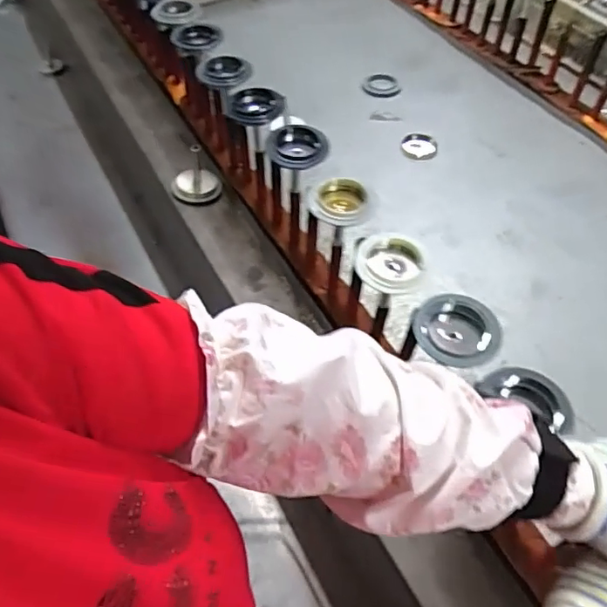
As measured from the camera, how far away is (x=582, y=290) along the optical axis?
799 millimetres

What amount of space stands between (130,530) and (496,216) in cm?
78.5

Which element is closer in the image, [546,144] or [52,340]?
[52,340]

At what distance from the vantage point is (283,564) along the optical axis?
71.8 centimetres

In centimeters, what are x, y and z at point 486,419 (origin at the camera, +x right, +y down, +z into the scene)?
(11.1, 7.1, 33.4)

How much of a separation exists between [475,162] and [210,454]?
823 millimetres

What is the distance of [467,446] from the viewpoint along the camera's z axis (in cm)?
32.1

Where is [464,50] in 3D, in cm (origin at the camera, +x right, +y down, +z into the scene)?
(35.9, -56.5, 122.6)

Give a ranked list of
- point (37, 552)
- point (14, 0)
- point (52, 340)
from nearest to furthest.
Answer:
1. point (37, 552)
2. point (52, 340)
3. point (14, 0)

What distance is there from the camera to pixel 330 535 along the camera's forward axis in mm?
713

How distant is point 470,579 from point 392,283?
12.04 inches

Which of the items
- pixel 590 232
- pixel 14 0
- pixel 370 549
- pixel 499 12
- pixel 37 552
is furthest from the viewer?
pixel 14 0

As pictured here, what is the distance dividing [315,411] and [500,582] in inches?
14.45

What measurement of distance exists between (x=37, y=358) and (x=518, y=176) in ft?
2.95

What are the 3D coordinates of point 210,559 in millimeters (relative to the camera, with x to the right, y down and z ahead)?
(-49, 134, 287)

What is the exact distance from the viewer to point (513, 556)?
21.68 inches

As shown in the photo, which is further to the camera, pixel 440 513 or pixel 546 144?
pixel 546 144

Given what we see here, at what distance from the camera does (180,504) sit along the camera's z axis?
287 millimetres

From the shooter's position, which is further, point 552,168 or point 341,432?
point 552,168

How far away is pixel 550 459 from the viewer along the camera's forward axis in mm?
337

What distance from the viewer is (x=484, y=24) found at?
1.34m

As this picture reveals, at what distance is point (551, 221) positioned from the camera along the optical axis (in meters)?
0.88

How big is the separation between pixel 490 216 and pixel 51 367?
780 mm
